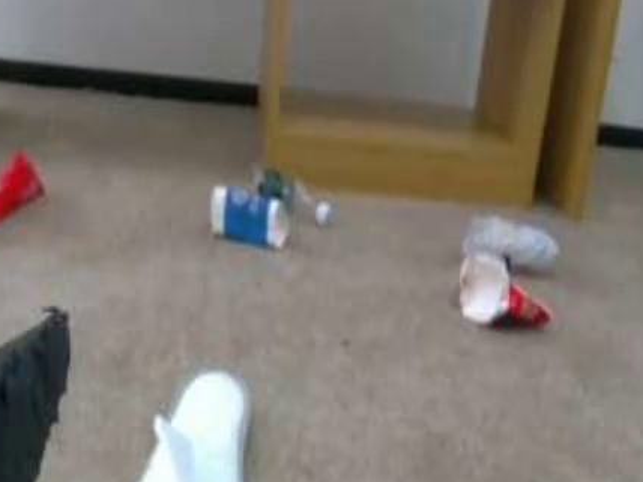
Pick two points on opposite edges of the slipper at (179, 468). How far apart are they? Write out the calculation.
Actual span: about 9.2 cm
Opposite edges: (145, 467), (241, 471)
Apparent span = sqrt((241 - 145)^2 + (471 - 467)^2) = 96 px
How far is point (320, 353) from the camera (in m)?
0.941
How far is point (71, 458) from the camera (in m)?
0.716
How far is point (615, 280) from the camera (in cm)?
127.8
